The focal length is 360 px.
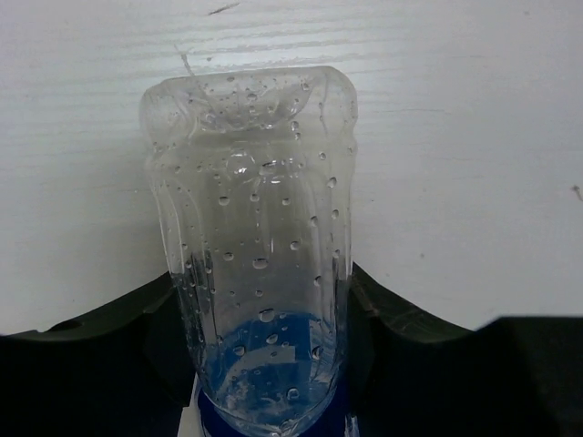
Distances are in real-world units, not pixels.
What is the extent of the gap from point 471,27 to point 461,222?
0.086 meters

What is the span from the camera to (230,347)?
10.9cm

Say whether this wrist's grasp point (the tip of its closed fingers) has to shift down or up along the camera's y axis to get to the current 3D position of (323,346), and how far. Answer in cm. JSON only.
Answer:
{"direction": "down", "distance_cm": 2.2}

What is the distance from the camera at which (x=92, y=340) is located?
6.1cm

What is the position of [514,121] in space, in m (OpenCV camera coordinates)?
(0.105, -0.046, 0.162)

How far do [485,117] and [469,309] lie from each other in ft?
0.316

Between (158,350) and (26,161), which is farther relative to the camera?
(26,161)

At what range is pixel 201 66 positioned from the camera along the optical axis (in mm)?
140

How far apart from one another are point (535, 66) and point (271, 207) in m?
0.142

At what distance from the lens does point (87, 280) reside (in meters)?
0.155

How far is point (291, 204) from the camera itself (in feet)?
0.349

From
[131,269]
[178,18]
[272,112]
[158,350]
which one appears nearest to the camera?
[158,350]

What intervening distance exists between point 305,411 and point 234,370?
1.00 inches

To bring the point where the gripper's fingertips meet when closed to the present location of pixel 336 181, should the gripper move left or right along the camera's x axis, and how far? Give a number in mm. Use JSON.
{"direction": "right", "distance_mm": 28}

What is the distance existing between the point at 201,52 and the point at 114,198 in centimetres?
6.9

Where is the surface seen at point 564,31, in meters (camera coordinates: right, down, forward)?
(0.122, -0.083, 0.155)

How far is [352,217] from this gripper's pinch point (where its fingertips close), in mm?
43

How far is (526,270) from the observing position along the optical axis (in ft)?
0.602

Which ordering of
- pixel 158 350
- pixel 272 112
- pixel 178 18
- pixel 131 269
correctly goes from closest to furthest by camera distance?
1. pixel 158 350
2. pixel 272 112
3. pixel 178 18
4. pixel 131 269

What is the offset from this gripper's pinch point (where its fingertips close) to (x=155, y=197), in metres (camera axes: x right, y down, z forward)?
(-0.049, -0.027, 0.000)

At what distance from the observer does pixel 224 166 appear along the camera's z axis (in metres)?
0.105

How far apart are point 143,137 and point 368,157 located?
95 mm

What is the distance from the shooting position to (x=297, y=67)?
0.144m

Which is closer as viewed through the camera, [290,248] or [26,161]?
[290,248]

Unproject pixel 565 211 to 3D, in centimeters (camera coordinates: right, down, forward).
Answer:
(14.1, -0.5, 17.8)

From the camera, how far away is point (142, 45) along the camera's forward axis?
5.32 inches
